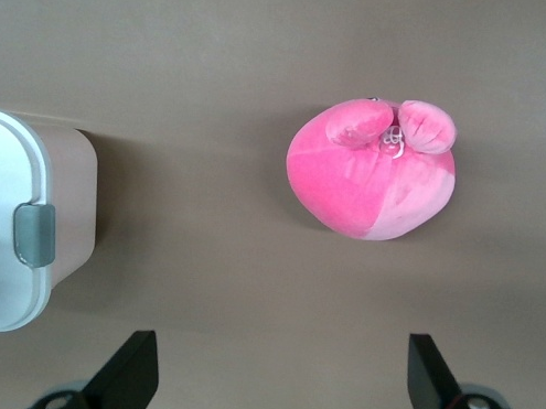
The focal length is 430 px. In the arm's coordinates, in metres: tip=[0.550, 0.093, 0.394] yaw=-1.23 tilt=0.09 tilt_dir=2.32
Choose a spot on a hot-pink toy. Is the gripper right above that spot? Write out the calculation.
Hot-pink toy: pixel (371, 165)
Where the gripper would land: (324, 205)
Error right in the picture ≈ 0.046 m
Error up in the picture ≈ 0.044 m
Picture right, in the arm's axes = (cos(yaw), sin(yaw)) = (cos(-1.23), sin(-1.23)) = (0.334, -0.942)
Picture up, in the arm's axes = (-sin(yaw), cos(yaw)) = (0.942, 0.334)
Move = error right * picture right + error up * picture up = 0.046 * (0.334, -0.942) + 0.044 * (0.942, 0.334) = (0.057, -0.029) m
Target = tip + move = (0.550, 0.093) + (0.057, -0.029) = (0.607, 0.064) m
Distance to move = sqrt(0.057^2 + (-0.029)^2) = 0.064 m
Lined up (within 0.02 m)? 0.064 >= 0.02, so no
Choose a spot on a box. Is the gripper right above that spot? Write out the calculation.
Box: pixel (28, 175)
Where the gripper would land: (324, 205)
Error right in the picture ≈ -0.289 m
Error up in the picture ≈ 0.037 m
Picture right, in the arm's axes = (cos(yaw), sin(yaw)) = (cos(-1.23), sin(-1.23)) = (0.334, -0.942)
Picture up, in the arm's axes = (-sin(yaw), cos(yaw)) = (0.942, 0.334)
Move = error right * picture right + error up * picture up = -0.289 * (0.334, -0.942) + 0.037 * (0.942, 0.334) = (-0.062, 0.285) m
Target = tip + move = (0.550, 0.093) + (-0.062, 0.285) = (0.488, 0.378) m
Distance to move = sqrt((-0.062)^2 + 0.285^2) = 0.292 m
Lined up (within 0.02 m)? 0.292 >= 0.02, so no
